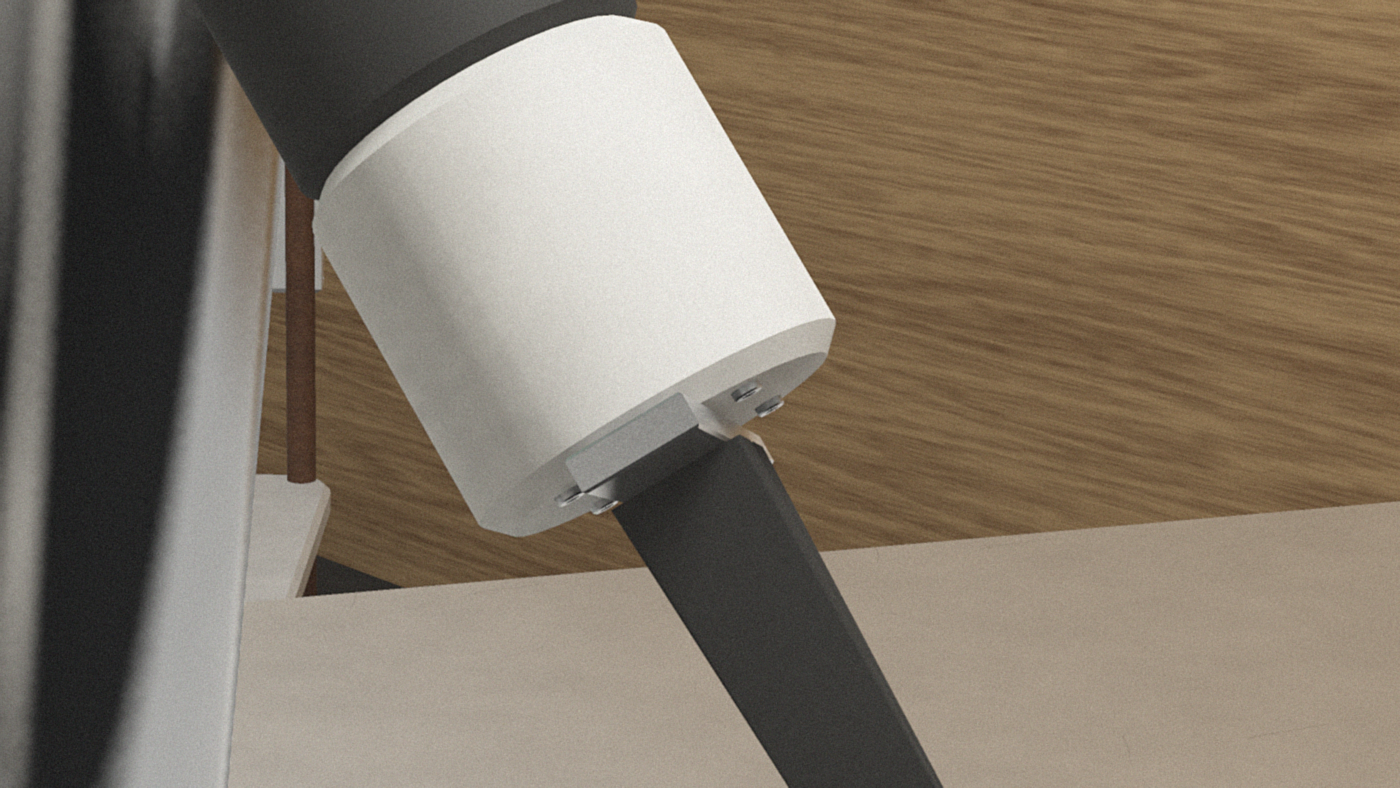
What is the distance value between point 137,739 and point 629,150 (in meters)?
0.252

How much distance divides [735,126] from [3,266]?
2.888m

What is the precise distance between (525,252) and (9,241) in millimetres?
187

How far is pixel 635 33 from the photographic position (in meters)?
0.478

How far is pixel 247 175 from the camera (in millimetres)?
628

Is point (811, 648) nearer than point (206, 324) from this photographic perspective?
Yes

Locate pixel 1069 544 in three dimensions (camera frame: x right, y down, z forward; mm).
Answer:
(200, 81, 1647)

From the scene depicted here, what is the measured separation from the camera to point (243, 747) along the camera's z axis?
1334 mm

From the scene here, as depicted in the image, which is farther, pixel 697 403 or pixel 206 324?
pixel 206 324

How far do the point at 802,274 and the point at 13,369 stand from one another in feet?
0.685

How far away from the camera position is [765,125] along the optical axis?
3448mm

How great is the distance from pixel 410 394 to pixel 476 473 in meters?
0.019

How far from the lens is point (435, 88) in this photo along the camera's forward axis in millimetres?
467

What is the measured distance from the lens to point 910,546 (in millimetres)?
1636

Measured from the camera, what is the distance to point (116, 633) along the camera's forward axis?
25.50 inches

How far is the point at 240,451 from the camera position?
0.657 m

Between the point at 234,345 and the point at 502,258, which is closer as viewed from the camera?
the point at 502,258

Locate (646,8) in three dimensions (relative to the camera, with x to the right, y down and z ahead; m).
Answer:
(-0.062, -0.449, 3.548)

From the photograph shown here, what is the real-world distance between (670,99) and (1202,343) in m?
2.653

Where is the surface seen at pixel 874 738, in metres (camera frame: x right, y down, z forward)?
(0.027, 0.053, 0.472)

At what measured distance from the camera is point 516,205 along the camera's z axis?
461 mm
